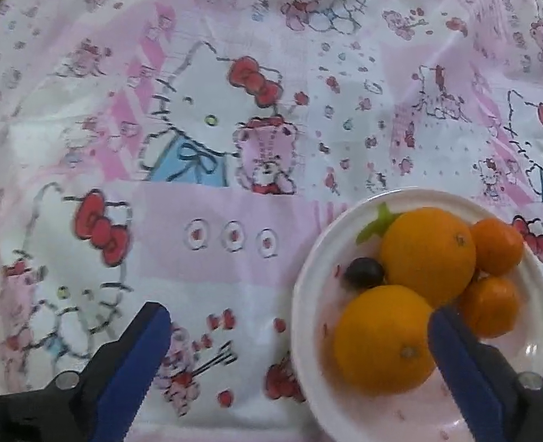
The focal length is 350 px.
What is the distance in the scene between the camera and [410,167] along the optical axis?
26.0 cm

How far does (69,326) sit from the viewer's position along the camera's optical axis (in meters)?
0.175

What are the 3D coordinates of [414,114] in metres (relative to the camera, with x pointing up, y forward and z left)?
(0.088, 0.262, -0.117)

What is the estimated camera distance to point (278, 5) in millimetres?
291

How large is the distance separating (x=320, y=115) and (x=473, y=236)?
0.463 ft

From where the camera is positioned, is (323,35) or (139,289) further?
(323,35)

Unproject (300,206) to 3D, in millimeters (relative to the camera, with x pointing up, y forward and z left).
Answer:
(10, 229, -19)

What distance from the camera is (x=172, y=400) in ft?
0.576

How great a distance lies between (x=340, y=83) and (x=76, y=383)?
0.263 meters

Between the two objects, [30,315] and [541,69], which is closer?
[30,315]

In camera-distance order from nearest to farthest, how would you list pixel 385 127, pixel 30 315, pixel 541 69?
pixel 30 315 < pixel 385 127 < pixel 541 69

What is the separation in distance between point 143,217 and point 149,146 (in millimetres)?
51

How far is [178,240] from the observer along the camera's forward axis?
20.3cm

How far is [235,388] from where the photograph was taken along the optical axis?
181 millimetres

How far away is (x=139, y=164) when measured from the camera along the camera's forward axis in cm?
21.5

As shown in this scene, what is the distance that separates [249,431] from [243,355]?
46 mm

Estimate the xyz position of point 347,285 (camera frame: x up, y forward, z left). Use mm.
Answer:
(-41, 212, -47)

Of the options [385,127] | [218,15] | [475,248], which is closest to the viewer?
[475,248]

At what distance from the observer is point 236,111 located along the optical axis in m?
0.246

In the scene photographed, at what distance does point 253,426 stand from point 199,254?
10.6 centimetres

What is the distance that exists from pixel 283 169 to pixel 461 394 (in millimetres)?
184

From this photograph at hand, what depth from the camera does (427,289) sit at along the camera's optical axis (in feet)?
0.618

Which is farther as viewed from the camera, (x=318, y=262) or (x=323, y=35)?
(x=323, y=35)
